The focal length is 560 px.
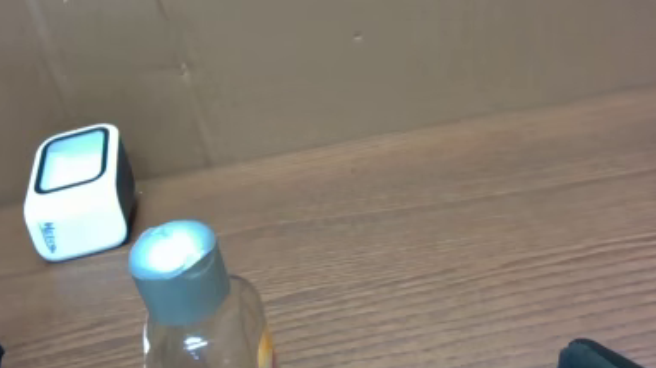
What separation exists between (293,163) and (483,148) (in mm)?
201

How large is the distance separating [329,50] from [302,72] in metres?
0.039

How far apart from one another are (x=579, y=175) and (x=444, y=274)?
0.559 feet

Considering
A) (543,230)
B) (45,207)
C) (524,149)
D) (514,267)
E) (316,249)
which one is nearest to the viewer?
(514,267)

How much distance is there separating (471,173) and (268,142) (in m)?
0.240

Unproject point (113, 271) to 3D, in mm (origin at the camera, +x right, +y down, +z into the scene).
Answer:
(-192, 78, 489)

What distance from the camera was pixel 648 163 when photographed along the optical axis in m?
0.481

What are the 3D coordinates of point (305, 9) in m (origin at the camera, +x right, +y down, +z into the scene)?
(-0.024, -0.183, 0.573)

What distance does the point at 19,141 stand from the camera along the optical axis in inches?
25.49

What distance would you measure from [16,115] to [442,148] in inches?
19.36

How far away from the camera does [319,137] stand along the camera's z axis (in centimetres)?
64.3

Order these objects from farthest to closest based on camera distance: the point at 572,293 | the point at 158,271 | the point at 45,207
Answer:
the point at 45,207 → the point at 572,293 → the point at 158,271

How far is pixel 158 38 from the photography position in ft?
1.925

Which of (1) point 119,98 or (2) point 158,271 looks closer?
(2) point 158,271

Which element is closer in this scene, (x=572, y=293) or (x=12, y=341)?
(x=572, y=293)

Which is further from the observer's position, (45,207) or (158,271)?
(45,207)

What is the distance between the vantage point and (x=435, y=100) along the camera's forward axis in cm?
62.1

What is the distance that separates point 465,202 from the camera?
0.481 metres

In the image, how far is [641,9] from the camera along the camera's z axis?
1.885 feet

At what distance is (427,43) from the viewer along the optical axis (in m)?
0.591

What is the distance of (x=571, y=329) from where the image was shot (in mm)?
339

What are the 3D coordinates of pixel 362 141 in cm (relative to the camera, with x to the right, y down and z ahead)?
(3.8, -4.9, 63.5)

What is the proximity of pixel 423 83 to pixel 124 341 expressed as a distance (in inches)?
15.74
